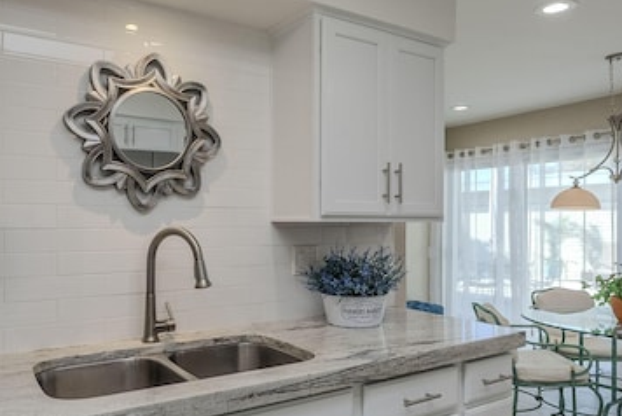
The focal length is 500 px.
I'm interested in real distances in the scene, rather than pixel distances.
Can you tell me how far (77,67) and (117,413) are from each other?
1.22m

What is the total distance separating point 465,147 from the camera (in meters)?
6.21

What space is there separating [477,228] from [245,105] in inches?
172

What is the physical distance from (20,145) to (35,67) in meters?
0.28

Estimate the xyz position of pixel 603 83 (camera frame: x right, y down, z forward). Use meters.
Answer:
(2.39, -1.02, 4.42)

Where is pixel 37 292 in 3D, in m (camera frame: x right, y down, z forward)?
(-0.93, 0.29, 1.60)

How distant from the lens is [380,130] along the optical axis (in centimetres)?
213

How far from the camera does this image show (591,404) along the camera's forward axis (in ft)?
13.2

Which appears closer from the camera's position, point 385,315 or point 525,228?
point 385,315

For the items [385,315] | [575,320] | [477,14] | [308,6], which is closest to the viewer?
[308,6]

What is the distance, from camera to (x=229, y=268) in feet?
6.73

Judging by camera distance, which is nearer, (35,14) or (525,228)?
(35,14)

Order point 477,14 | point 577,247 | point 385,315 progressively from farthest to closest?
point 577,247, point 477,14, point 385,315

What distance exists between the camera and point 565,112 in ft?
16.9

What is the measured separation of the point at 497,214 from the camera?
18.5 ft

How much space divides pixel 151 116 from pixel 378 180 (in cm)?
95

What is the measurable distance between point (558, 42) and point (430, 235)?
3.40 metres

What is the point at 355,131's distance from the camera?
81.0 inches

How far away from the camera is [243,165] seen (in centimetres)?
212

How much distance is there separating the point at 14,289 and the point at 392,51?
5.64ft

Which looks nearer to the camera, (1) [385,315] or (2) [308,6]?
(2) [308,6]

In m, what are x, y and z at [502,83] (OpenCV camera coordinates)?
(1.57, -1.03, 4.39)

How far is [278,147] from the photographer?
215cm
